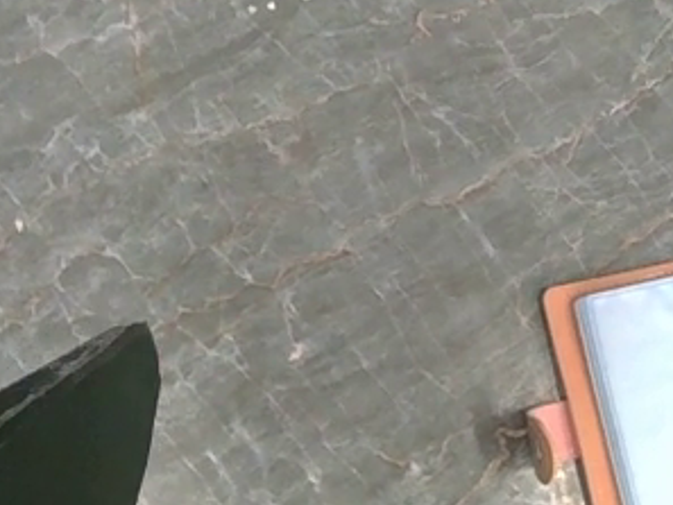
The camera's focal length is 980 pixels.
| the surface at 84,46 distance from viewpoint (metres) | 0.370 |
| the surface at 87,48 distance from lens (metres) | 0.370 |
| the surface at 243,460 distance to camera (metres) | 0.347 |
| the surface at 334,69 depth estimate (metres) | 0.374 |
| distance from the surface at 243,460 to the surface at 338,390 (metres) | 0.040 |
